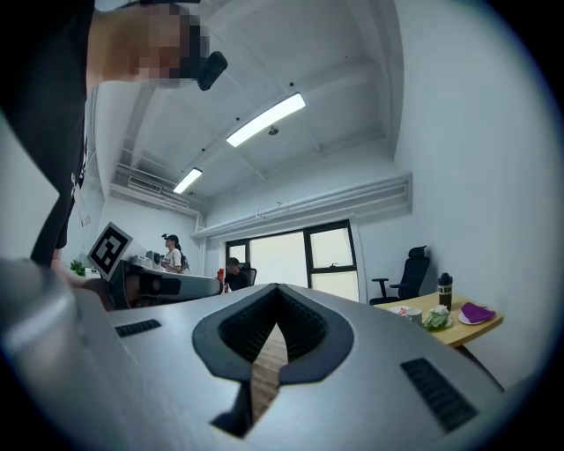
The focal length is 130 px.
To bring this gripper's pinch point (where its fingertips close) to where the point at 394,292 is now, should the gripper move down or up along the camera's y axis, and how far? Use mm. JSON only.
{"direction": "down", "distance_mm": 1037}

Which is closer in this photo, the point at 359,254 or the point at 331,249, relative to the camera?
the point at 359,254

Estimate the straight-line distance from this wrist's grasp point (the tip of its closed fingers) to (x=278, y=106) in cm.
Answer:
185.9

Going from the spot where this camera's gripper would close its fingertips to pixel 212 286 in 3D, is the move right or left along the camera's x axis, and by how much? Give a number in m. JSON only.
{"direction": "left", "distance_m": 0.080}

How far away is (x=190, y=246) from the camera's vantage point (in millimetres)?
3839

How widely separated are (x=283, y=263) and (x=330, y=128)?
300.0 centimetres

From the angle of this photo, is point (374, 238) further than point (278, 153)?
No

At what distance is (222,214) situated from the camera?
390.0cm

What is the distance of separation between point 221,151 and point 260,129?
1.169 meters

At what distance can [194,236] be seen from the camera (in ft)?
12.848

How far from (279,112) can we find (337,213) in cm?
185.7

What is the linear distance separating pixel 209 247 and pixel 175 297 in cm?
459.2

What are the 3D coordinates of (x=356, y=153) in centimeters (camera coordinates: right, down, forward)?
(148.3, -128.6, 218.3)

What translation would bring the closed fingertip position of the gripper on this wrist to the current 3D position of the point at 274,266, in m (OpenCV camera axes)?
(-0.102, 1.037, 2.959)

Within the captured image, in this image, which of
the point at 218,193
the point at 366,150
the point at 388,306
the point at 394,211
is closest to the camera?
the point at 388,306

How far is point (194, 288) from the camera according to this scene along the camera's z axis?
5.37 inches

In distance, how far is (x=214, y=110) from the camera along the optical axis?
1.704m

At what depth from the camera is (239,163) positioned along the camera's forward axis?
2.950 meters

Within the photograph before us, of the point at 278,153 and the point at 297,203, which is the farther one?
the point at 278,153

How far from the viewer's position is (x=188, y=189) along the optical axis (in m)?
3.653

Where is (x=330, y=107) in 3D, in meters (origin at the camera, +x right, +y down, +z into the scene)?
(0.845, -1.888, 1.727)

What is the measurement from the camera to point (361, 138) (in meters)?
2.146

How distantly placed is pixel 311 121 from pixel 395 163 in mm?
1632

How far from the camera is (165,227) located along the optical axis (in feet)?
10.639

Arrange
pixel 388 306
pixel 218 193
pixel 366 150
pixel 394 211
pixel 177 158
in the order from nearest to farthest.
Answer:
pixel 388 306
pixel 394 211
pixel 366 150
pixel 177 158
pixel 218 193

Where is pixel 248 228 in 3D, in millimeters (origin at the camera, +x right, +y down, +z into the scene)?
(-807, 205, 3405)

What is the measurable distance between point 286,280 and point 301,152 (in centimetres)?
286.8
